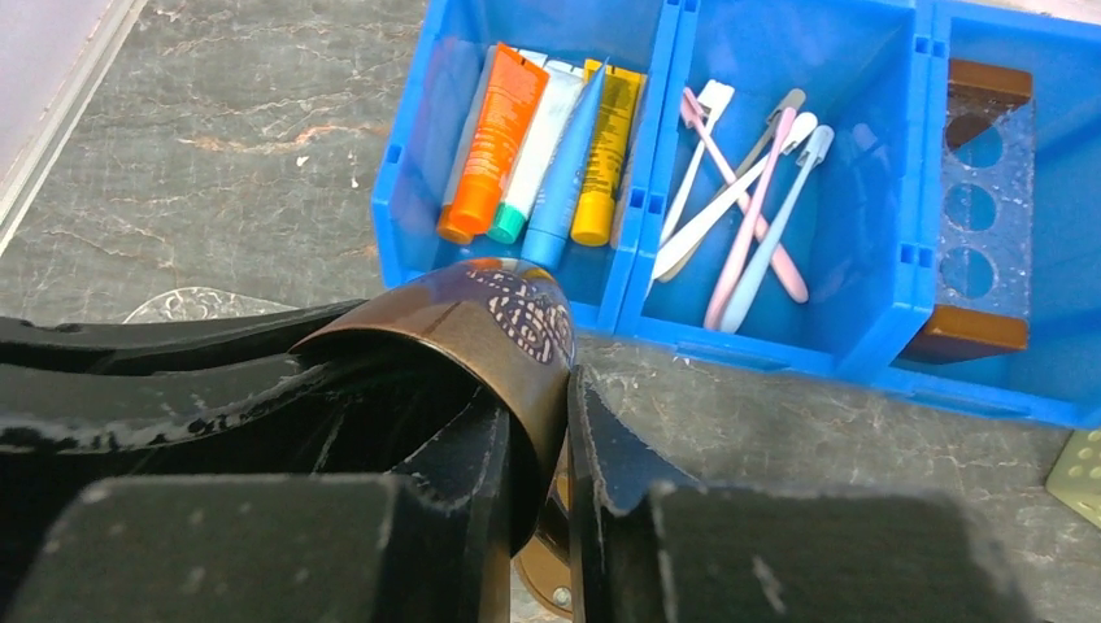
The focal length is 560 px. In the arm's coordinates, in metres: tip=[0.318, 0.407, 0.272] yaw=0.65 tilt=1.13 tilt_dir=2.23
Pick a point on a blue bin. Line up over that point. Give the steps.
Blue bin: at (621, 31)
Going straight down, the gripper lands at: (541, 376)
Offset right in the picture ≈ 0.053 m
Offset up in the picture ≈ 0.278 m
Picture right, in the arm's axes = (cos(yaw), sin(yaw)) = (cos(0.65), sin(0.65)) = (0.796, 0.605)
Picture up, in the arm's axes = (-sin(yaw), cos(yaw)) = (-0.605, 0.796)
Move = offset right * picture right + offset up * picture up = 0.053 * (0.796, 0.605) + 0.278 * (-0.605, 0.796) = (-0.126, 0.253) m
Target = tip + move = (0.318, 0.407) + (-0.126, 0.253) = (0.192, 0.660) m
Distance to move = sqrt((-0.126)^2 + 0.253^2) = 0.283 m
Lined up to begin with (within 0.02 m)? 0.283 >= 0.02, so no
